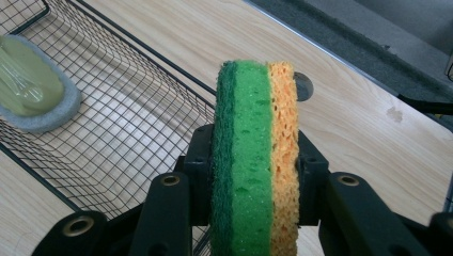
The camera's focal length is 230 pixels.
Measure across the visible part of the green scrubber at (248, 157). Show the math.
True span: about 1.8 cm
Endpoints: (214, 157), (269, 157)
Apparent span = 269 - 214 = 55 px
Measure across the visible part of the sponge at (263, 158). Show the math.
True span: about 2.7 cm
Endpoints: (212, 157), (295, 159)
Apparent span = sqrt((295 - 212)^2 + (159 - 157)^2) = 83 px
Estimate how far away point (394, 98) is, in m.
0.359
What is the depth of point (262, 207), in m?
0.067
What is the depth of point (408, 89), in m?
1.126
